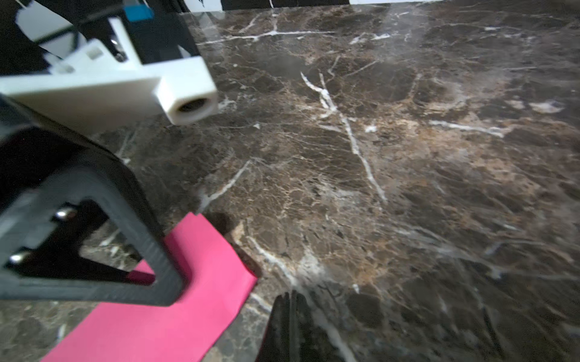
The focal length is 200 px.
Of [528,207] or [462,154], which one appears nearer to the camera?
[528,207]

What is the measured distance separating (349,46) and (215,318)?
10.91 inches

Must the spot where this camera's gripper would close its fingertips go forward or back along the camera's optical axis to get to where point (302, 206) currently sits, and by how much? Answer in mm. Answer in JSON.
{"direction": "forward", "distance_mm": 42}

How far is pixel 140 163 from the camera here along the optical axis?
0.206 meters

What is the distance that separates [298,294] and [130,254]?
12.6 cm

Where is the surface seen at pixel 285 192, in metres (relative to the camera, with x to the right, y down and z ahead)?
(-0.002, 0.004, 0.147)

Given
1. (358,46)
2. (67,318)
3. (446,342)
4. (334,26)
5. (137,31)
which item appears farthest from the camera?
(334,26)

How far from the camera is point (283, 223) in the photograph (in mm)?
133

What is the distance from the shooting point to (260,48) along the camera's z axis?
288mm

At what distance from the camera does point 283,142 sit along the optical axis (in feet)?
0.574

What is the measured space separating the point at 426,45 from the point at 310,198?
198 mm

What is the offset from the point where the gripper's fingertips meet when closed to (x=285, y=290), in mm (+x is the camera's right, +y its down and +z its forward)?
(-2, 3, 16)

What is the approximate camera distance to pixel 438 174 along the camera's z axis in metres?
0.128

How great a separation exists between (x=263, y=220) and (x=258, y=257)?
0.91 inches

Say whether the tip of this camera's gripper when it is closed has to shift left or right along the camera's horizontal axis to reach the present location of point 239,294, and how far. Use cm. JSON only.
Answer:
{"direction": "left", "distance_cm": 2.7}

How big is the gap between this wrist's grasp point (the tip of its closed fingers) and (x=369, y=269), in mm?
46

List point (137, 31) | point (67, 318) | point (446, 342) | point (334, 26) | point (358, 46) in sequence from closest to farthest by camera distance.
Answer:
point (446, 342), point (137, 31), point (67, 318), point (358, 46), point (334, 26)

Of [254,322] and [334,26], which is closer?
[254,322]

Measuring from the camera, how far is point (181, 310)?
110 mm

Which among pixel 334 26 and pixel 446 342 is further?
pixel 334 26

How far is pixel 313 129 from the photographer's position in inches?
6.90

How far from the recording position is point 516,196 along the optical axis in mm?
111

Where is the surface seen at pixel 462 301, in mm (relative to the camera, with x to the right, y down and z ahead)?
(80, 49, 93)

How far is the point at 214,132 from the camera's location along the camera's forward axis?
0.206m

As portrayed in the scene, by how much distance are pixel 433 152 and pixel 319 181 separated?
3.10 inches

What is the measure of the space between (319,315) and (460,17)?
307mm

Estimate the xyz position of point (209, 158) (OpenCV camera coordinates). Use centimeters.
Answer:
(-7.0, -2.3, 18.5)
